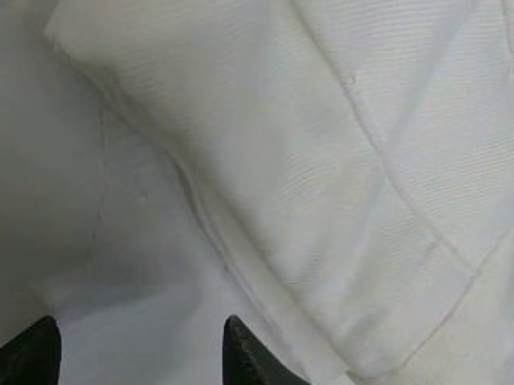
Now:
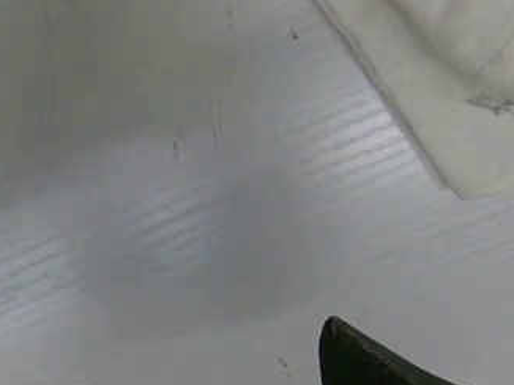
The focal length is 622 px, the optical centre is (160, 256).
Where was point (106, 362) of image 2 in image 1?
out of view
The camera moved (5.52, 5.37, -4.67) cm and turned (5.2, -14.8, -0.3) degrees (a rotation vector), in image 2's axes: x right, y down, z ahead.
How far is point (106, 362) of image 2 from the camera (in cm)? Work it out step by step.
In image 1: out of view, so can't triangulate
Depth ≈ 23.2 cm
